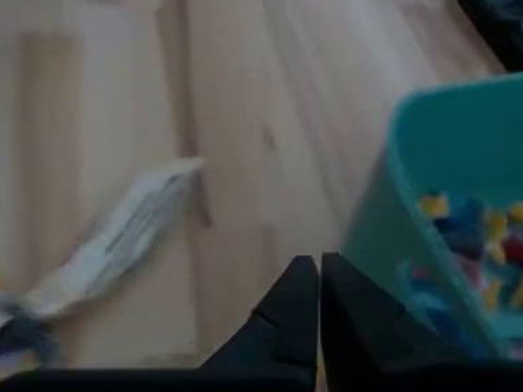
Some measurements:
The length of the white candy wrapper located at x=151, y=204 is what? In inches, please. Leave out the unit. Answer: 3.4
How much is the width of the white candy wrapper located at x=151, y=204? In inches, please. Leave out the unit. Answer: 0.8
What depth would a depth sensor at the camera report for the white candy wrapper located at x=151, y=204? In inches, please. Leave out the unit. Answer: 6.9
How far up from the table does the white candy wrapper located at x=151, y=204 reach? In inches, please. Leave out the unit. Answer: 0.7
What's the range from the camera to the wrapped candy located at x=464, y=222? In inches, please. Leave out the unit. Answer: 8.1
